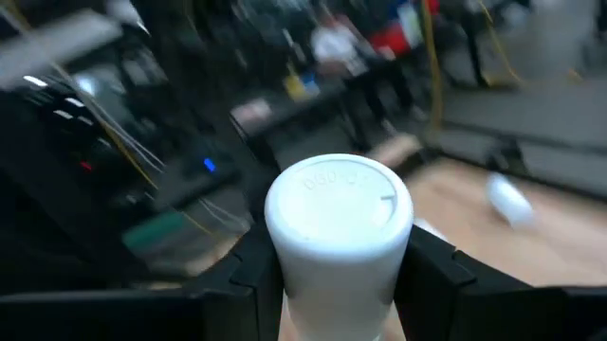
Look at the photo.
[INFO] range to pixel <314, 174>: 8.4 centimetres
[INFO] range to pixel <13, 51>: 266.5 centimetres
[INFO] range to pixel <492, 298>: 4.9 centimetres
